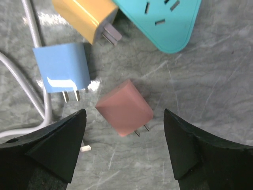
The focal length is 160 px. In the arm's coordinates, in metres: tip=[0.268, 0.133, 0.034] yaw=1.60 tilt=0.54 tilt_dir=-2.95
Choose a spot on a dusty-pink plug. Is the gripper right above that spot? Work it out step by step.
Dusty-pink plug: pixel (124, 113)
Where the gripper would land: (123, 113)
Gap right in the image: about 0.001 m
Gap up in the image: about 0.002 m
Image right, in the arm's axes = (cos(yaw), sin(yaw)) = (cos(1.60), sin(1.60)) = (-0.029, 1.000)
Image up, in the arm's axes = (-sin(yaw), cos(yaw)) = (-1.000, -0.029)
Move = gap right * image right + gap up * image up = 0.001 * (-0.029, 1.000) + 0.002 * (-1.000, -0.029) = (-0.002, 0.001) m
Target = tip + move = (0.268, 0.133) + (-0.002, 0.001) = (0.266, 0.134) m
Length of the move = sqrt((-0.002)^2 + 0.001^2) = 0.002 m
Lined up (within 0.02 m)? 0.002 < 0.02, so yes
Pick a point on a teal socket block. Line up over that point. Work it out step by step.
Teal socket block: pixel (166, 19)
Where the gripper would land: (123, 113)
Gap right in the image: about 0.033 m
Gap up in the image: about 0.081 m
Image right, in the arm's axes = (cos(yaw), sin(yaw)) = (cos(1.60), sin(1.60)) = (-0.029, 1.000)
Image up, in the arm's axes = (-sin(yaw), cos(yaw)) = (-1.000, -0.029)
Move = gap right * image right + gap up * image up = 0.033 * (-0.029, 1.000) + 0.081 * (-1.000, -0.029) = (-0.082, 0.031) m
Target = tip + move = (0.268, 0.133) + (-0.082, 0.031) = (0.186, 0.164) m
Length of the move = sqrt((-0.082)^2 + 0.031^2) = 0.088 m
Lined up before moving (within 0.02 m)? 0.088 >= 0.02, so no
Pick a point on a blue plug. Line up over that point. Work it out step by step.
Blue plug: pixel (61, 71)
Where the gripper would land: (123, 113)
Gap right in the image: about -0.056 m
Gap up in the image: about 0.041 m
Image right, in the arm's axes = (cos(yaw), sin(yaw)) = (cos(1.60), sin(1.60)) = (-0.029, 1.000)
Image up, in the arm's axes = (-sin(yaw), cos(yaw)) = (-1.000, -0.029)
Move = gap right * image right + gap up * image up = -0.056 * (-0.029, 1.000) + 0.041 * (-1.000, -0.029) = (-0.039, -0.057) m
Target = tip + move = (0.268, 0.133) + (-0.039, -0.057) = (0.229, 0.076) m
Length of the move = sqrt((-0.039)^2 + (-0.057)^2) = 0.069 m
Lined up before moving (within 0.02 m)? 0.069 >= 0.02, so no
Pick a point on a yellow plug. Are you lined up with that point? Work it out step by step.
Yellow plug: pixel (85, 16)
Where the gripper would land: (123, 113)
Gap right in the image: about -0.023 m
Gap up in the image: about 0.083 m
Image right, in the arm's axes = (cos(yaw), sin(yaw)) = (cos(1.60), sin(1.60)) = (-0.029, 1.000)
Image up, in the arm's axes = (-sin(yaw), cos(yaw)) = (-1.000, -0.029)
Move = gap right * image right + gap up * image up = -0.023 * (-0.029, 1.000) + 0.083 * (-1.000, -0.029) = (-0.082, -0.025) m
Target = tip + move = (0.268, 0.133) + (-0.082, -0.025) = (0.186, 0.108) m
Length of the move = sqrt((-0.082)^2 + (-0.025)^2) = 0.086 m
Lined up (within 0.02 m)? 0.086 >= 0.02, so no
